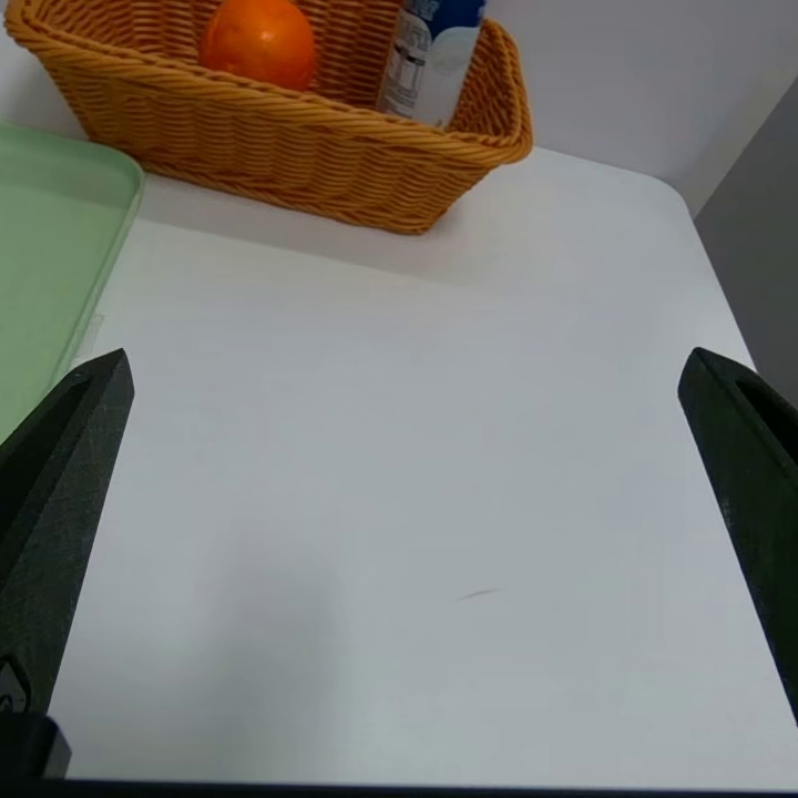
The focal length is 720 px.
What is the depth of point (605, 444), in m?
0.387
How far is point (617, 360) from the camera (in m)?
0.436
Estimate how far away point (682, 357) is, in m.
0.452
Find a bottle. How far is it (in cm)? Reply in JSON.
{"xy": [421, 73], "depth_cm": 42.7}
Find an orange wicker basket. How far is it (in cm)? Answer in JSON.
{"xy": [304, 151], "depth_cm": 40.9}
